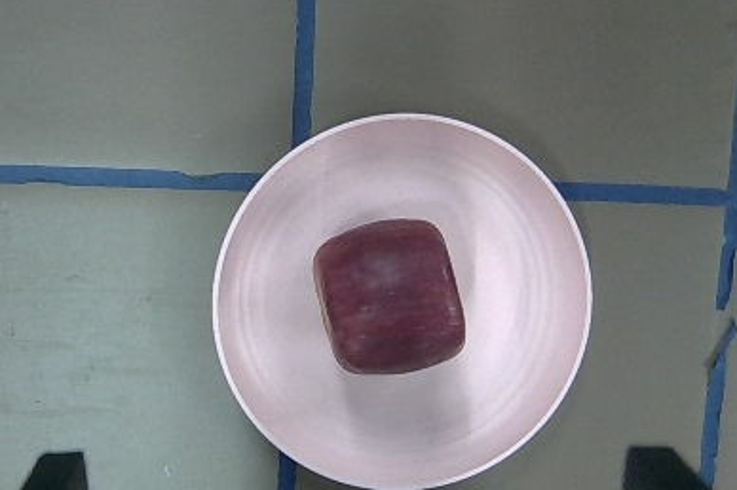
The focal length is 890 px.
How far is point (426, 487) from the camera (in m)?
0.47
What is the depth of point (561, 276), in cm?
46.2
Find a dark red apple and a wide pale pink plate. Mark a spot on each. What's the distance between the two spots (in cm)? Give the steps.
Dark red apple: at (388, 295), depth ≈ 39.6 cm
Wide pale pink plate: at (521, 358), depth ≈ 47.6 cm
Gap across the image ≈ 8.8 cm
Depth gap = 47.6 - 39.6 = 8.0 cm
Total distance = sqrt(gap across the image^2 + depth gap^2) = sqrt(8.8^2 + 8.0^2) = 11.9 cm
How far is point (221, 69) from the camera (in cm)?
46.0
